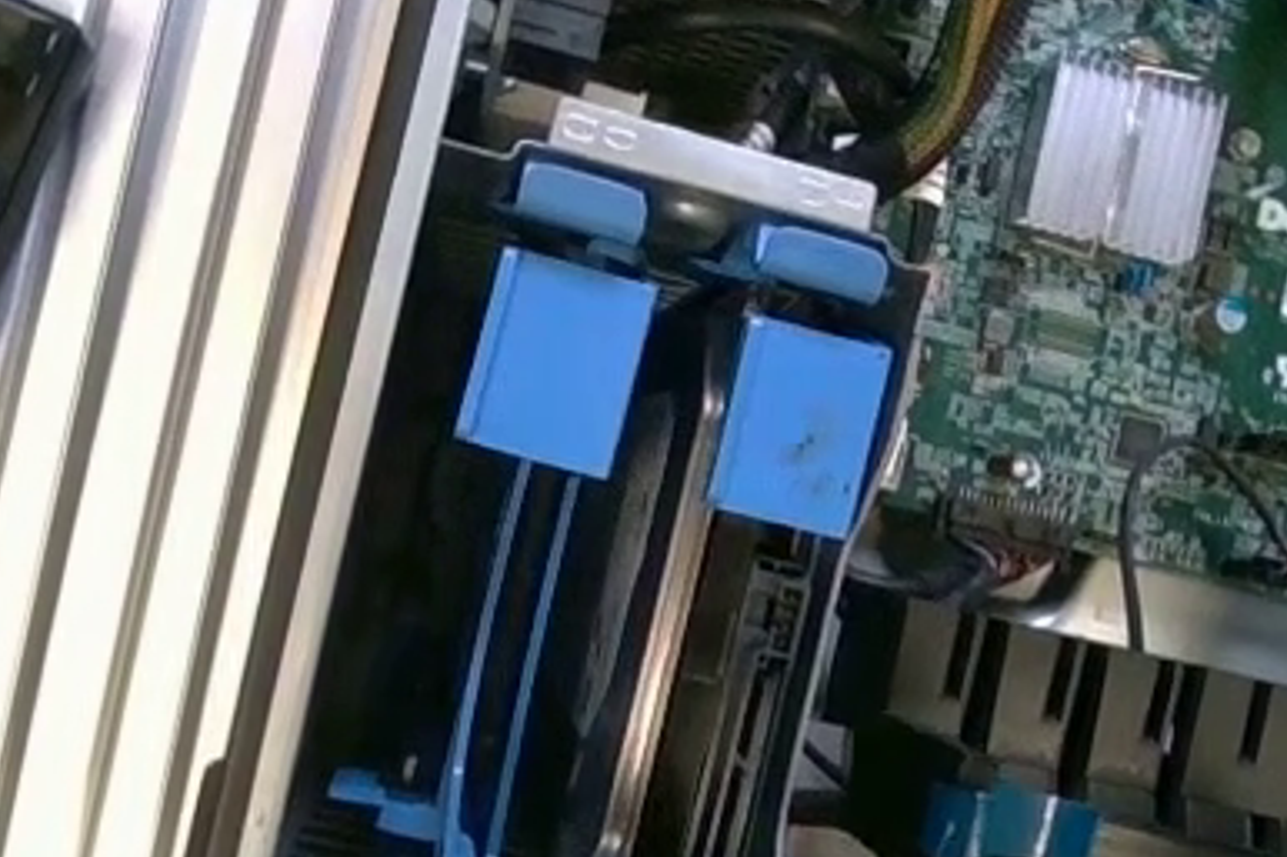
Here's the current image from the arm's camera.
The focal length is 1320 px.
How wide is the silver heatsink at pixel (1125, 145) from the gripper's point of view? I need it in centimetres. Roughly 4.7 cm.
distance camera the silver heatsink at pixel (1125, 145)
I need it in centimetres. I'd say 31.6 cm.
